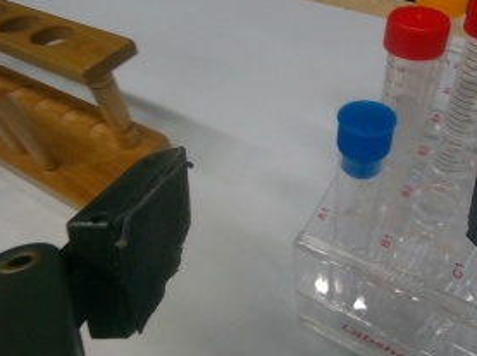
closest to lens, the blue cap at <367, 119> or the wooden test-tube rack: The blue cap.
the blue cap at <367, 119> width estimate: 1.4 cm.
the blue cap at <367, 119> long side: 2.2 cm.
